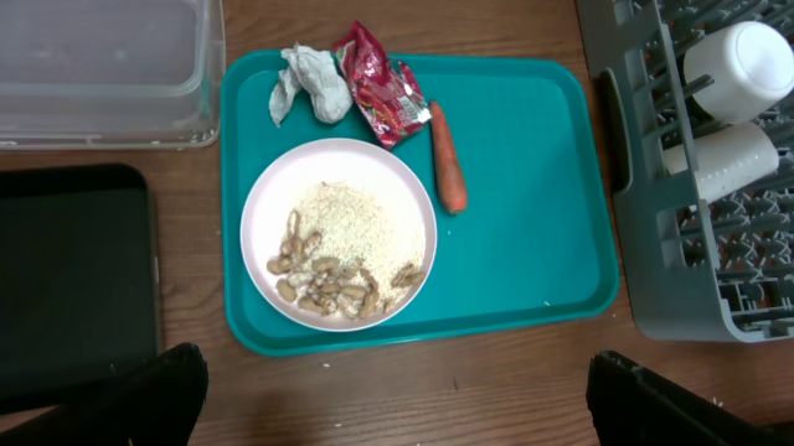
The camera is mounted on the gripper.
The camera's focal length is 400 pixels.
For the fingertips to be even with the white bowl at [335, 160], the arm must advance thirty-two centimetres.
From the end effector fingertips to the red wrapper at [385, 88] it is thirty-eight centimetres.
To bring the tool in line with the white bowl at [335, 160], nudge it left.
